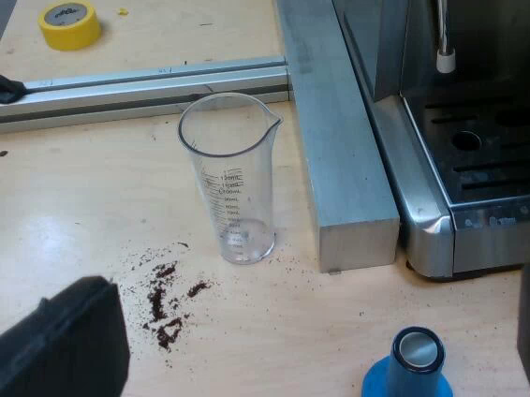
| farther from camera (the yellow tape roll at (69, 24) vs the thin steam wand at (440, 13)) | the yellow tape roll |
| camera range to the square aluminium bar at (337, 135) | 408 millimeters |
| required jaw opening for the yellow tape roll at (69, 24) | 57 millimeters |
